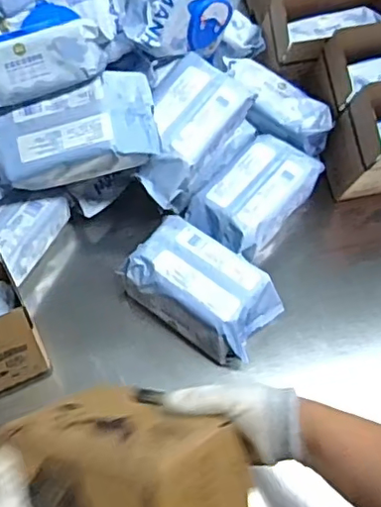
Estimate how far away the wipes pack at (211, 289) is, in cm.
74.3
